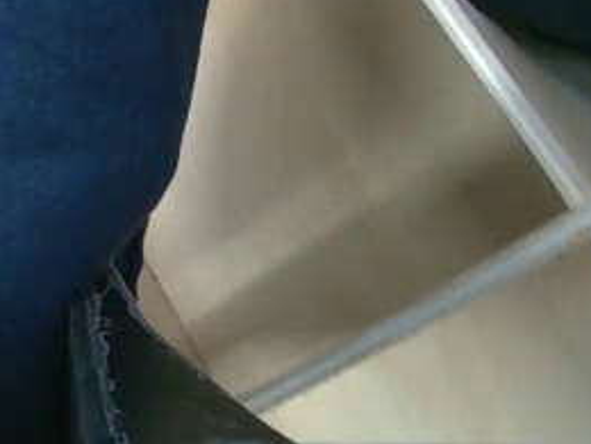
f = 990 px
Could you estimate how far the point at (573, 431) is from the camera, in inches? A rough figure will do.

About 7 in.

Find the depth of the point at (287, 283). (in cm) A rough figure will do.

About 21 cm.

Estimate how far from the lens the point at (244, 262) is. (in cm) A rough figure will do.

About 22 cm.

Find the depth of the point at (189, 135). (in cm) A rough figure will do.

About 22 cm.

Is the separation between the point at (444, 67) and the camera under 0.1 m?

Nope.

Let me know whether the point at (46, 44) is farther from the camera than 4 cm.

Yep.

